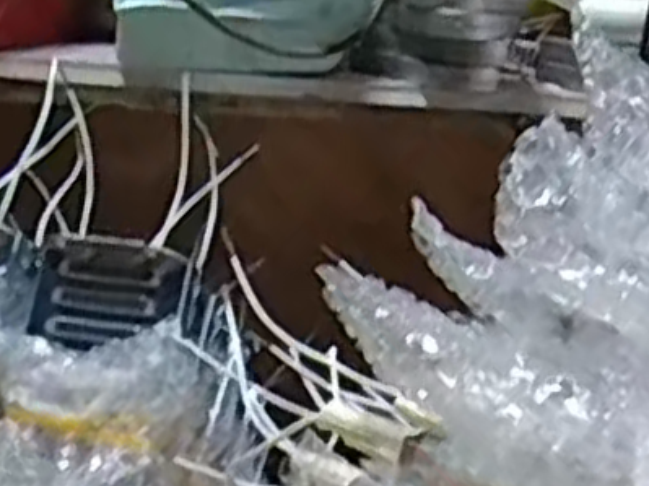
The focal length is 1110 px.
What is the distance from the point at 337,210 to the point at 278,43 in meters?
0.407

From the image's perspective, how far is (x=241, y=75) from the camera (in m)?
0.477

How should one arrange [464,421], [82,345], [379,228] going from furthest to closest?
[379,228] → [82,345] → [464,421]

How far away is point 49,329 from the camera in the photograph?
41.3 cm

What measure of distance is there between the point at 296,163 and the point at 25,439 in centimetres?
44.7

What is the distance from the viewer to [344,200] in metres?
0.831

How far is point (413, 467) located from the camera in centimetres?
28.2

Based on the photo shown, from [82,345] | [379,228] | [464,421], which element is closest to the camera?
[464,421]

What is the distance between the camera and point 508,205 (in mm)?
261

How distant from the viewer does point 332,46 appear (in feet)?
1.541

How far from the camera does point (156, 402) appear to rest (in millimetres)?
402

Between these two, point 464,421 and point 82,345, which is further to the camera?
point 82,345

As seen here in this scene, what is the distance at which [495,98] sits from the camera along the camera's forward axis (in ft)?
1.506

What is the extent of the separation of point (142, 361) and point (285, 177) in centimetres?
45.3

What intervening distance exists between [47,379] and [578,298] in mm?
221

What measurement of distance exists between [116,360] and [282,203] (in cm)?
47.8

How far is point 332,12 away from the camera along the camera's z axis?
0.466 metres

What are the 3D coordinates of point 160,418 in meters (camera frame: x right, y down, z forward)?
(-0.058, 0.063, 0.402)

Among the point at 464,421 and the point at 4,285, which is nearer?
the point at 464,421

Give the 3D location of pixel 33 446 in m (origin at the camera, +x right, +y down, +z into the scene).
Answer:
(-0.103, 0.072, 0.406)

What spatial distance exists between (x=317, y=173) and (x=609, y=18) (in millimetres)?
375

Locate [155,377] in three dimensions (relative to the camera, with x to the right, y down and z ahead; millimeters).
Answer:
(-60, 48, 403)
